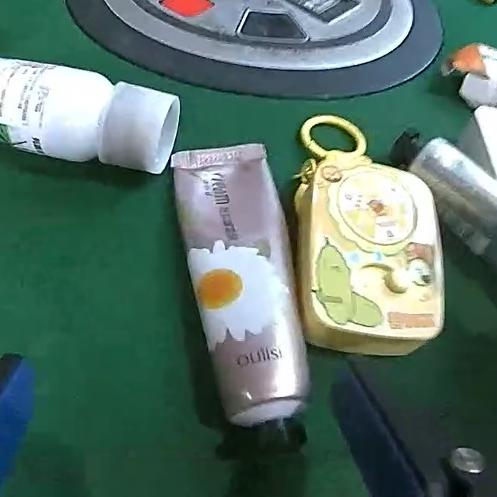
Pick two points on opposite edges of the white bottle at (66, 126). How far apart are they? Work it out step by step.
True span: about 3.2 cm
Edge pixels: (60, 158), (79, 70)
Span in the image = sqrt((79 - 60)^2 + (158 - 70)^2) = 90 px
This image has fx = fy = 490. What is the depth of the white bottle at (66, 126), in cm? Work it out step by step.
Depth = focal length * true span / span in the image = 490 * 3.2 / 90 = 17.4 cm
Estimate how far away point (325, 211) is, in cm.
15.0
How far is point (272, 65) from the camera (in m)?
0.22
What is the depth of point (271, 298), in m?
0.14
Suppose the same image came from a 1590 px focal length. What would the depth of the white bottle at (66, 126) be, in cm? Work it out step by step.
Depth = focal length * true span / span in the image = 1590 * 3.2 / 90 = 56.5 cm
